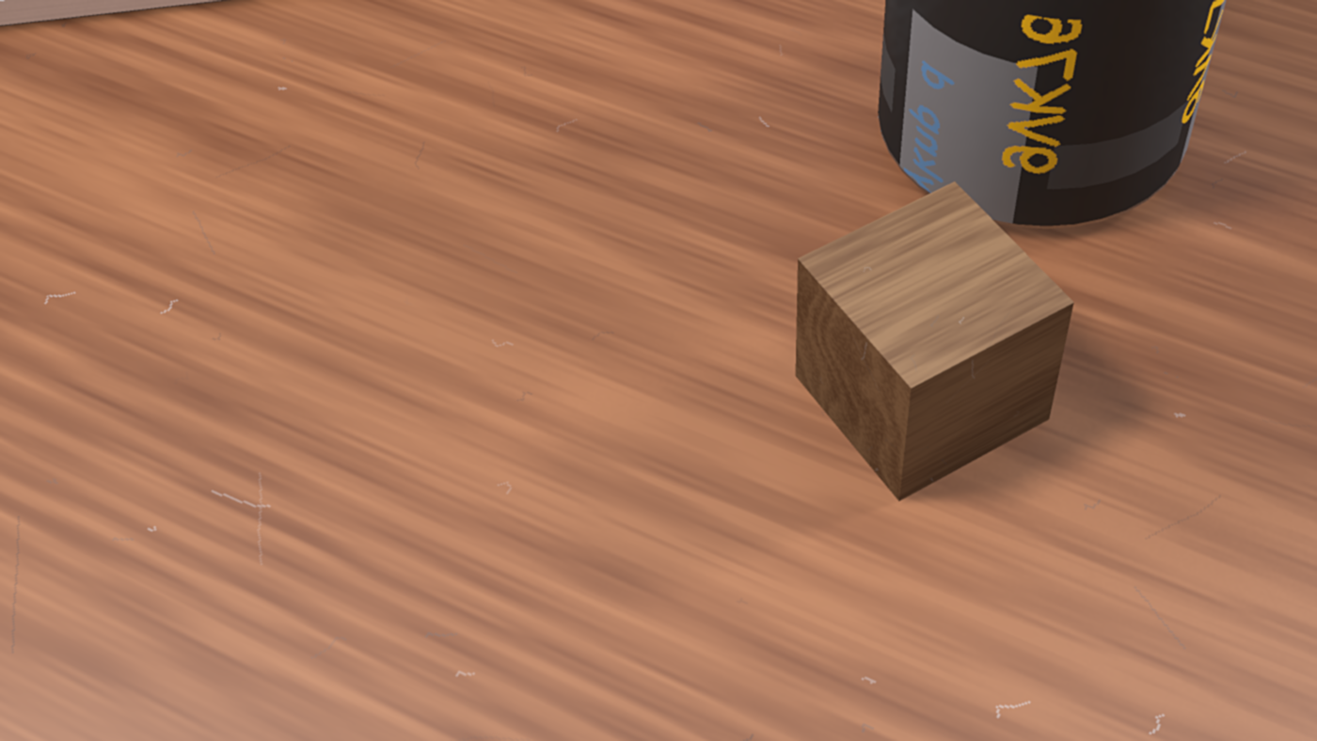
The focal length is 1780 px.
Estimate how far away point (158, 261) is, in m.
0.420
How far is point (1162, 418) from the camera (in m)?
0.379
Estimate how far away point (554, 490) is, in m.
0.375
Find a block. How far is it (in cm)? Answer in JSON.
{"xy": [928, 338], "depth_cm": 34.6}
